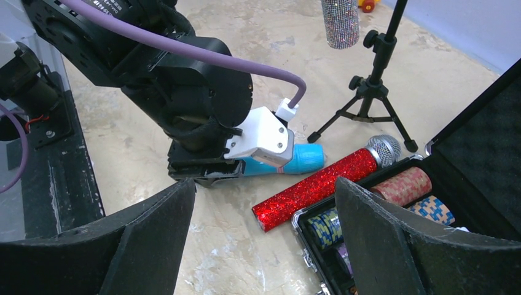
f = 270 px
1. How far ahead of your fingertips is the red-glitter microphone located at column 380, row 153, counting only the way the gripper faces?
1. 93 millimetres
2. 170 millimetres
2
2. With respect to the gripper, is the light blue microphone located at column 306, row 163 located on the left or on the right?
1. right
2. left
1
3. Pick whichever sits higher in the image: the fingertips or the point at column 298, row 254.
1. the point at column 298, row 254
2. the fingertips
2
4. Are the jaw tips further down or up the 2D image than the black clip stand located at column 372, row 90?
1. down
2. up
1
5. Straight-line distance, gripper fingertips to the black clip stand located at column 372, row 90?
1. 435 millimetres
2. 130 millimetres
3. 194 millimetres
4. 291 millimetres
4
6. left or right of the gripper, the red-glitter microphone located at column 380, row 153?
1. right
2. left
1
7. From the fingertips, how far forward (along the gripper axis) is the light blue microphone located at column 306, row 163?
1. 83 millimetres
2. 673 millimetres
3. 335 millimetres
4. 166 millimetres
4
